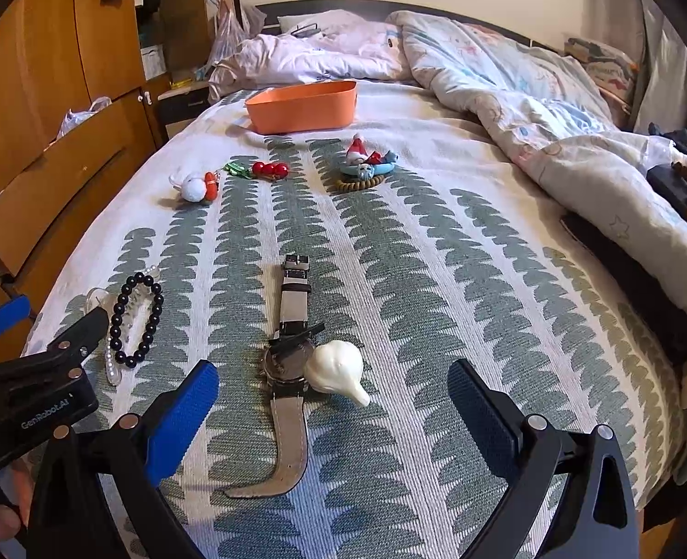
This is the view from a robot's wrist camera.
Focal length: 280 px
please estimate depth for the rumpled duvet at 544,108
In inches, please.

15.8 inches

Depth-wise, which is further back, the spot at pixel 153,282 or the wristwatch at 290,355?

The spot at pixel 153,282

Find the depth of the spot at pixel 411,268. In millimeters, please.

210 millimeters

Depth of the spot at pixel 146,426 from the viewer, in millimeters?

59 millimeters

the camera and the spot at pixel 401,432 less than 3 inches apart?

No

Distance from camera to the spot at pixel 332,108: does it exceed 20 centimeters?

Yes

